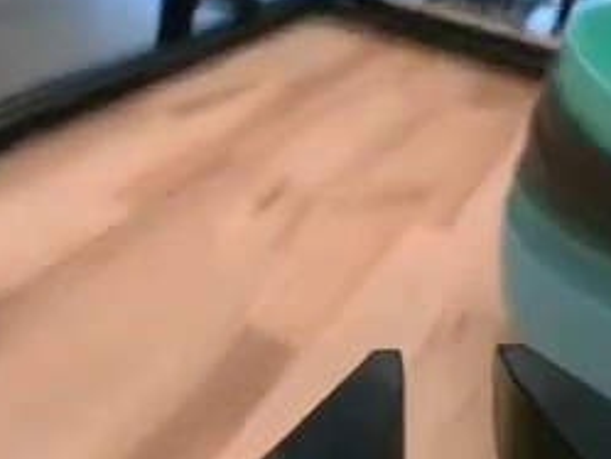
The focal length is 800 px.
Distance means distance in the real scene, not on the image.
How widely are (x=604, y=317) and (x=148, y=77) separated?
414 millimetres

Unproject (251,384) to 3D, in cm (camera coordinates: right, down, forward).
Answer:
(-2.2, 6.6, 33.9)

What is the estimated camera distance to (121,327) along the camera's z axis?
1.182 ft

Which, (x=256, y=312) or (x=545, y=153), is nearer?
(x=545, y=153)

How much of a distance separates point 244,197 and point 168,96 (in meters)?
0.148

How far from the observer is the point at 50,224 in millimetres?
423

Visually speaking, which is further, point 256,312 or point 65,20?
point 65,20

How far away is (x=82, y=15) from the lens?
3172mm

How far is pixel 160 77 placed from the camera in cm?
60.7

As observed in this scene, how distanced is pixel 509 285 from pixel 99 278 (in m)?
0.196

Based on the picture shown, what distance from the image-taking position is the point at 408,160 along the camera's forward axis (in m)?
0.552

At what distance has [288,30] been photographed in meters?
0.761

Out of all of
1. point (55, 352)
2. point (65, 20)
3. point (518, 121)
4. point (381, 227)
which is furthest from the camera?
point (65, 20)

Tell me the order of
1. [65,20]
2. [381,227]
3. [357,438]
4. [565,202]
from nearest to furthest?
[357,438] → [565,202] → [381,227] → [65,20]

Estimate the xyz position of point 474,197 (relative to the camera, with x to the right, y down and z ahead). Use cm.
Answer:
(11.3, -2.1, 52.2)

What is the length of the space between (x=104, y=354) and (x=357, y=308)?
0.124 m

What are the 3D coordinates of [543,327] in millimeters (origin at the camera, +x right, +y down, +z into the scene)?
(89, 37, 292)

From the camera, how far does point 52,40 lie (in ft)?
9.527

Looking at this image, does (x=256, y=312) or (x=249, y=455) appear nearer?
(x=249, y=455)

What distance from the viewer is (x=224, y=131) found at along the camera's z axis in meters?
0.552

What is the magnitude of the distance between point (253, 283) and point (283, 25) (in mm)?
426

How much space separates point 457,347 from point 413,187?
0.535 feet

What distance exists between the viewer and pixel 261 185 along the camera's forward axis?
19.41 inches
